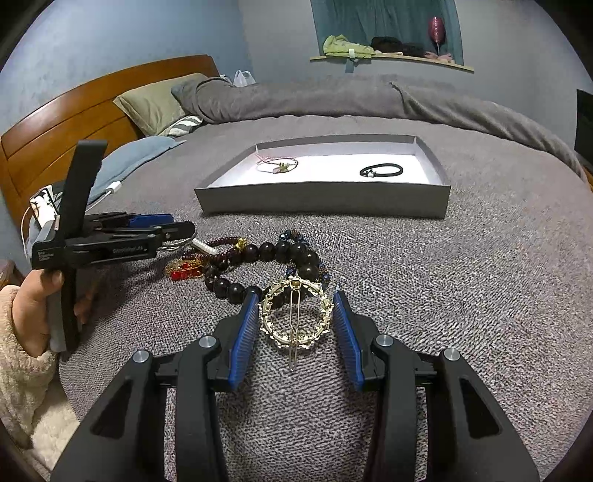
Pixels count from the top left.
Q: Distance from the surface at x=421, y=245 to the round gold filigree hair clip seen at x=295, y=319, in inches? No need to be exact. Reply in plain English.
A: Looks like 5 inches.
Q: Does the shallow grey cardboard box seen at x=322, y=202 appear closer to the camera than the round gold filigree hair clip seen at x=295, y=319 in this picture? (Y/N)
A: N
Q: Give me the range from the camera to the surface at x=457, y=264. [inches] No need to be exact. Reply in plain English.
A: Depth: 6 inches.
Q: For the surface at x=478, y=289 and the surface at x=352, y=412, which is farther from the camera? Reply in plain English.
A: The surface at x=478, y=289, I'd say.
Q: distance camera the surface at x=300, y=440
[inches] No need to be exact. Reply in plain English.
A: Looks like 3 inches.
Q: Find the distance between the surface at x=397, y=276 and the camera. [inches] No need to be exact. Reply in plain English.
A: Roughly 6 inches from the viewpoint.
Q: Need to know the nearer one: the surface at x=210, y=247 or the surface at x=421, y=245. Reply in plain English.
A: Closer: the surface at x=421, y=245
